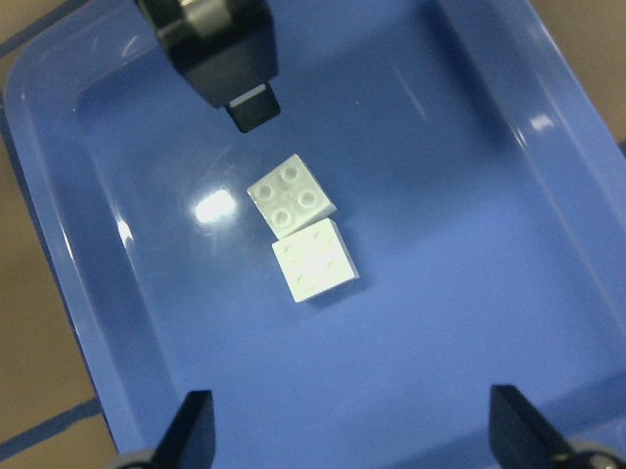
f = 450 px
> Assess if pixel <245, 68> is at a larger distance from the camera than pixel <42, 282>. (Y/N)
N.
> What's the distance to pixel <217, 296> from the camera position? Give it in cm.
25.0
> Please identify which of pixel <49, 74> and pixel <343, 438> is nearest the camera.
pixel <343, 438>
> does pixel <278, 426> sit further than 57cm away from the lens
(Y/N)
N.
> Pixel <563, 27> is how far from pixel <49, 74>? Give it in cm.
28.1
